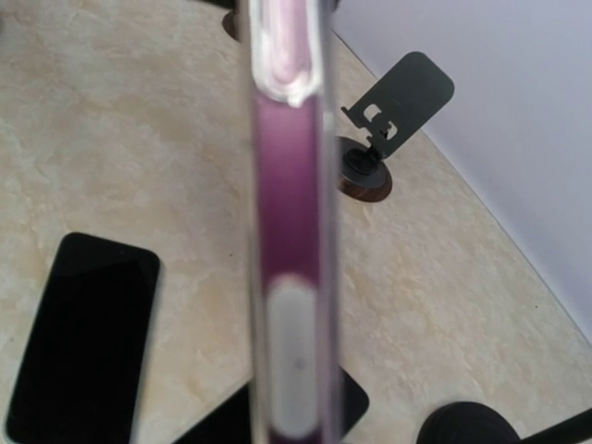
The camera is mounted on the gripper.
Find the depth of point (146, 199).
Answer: Estimated at 0.365 m.
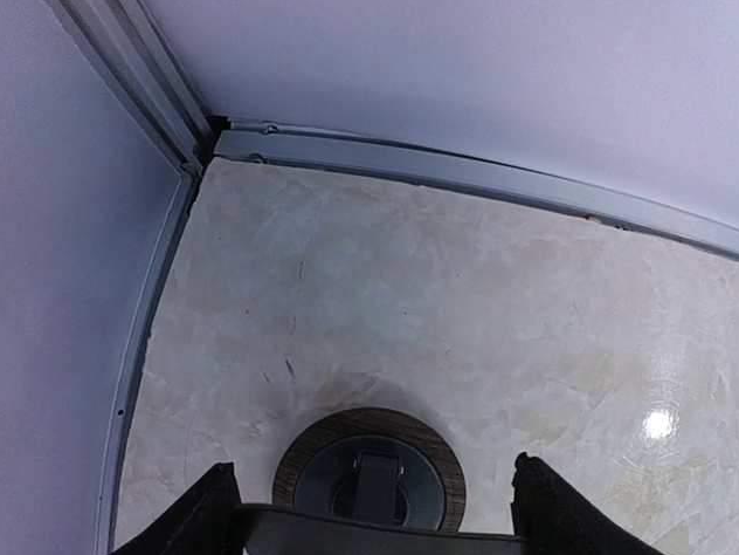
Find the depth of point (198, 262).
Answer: Estimated at 0.230 m.
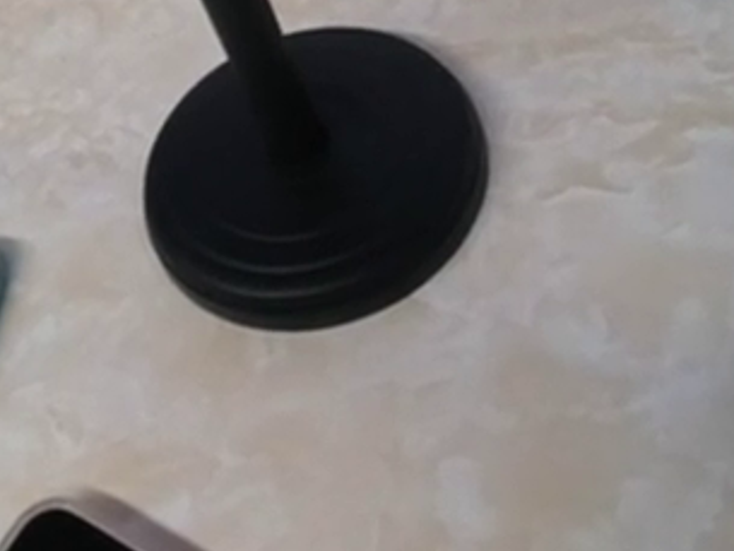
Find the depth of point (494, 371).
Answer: Estimated at 0.348 m.
